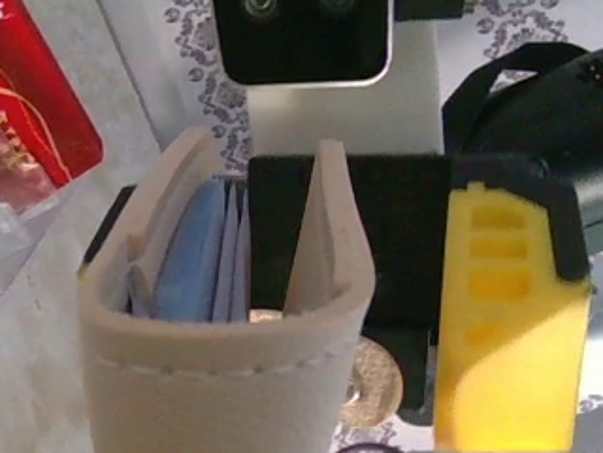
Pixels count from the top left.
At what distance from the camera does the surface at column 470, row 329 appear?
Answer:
13.5 centimeters
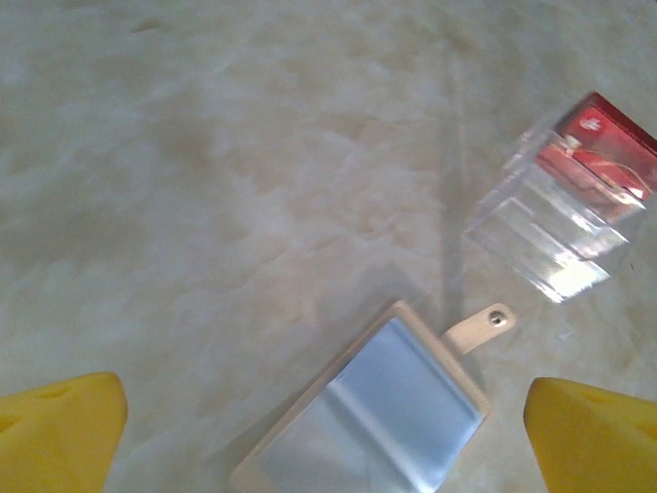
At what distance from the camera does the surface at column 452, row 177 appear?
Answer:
33.9 centimeters
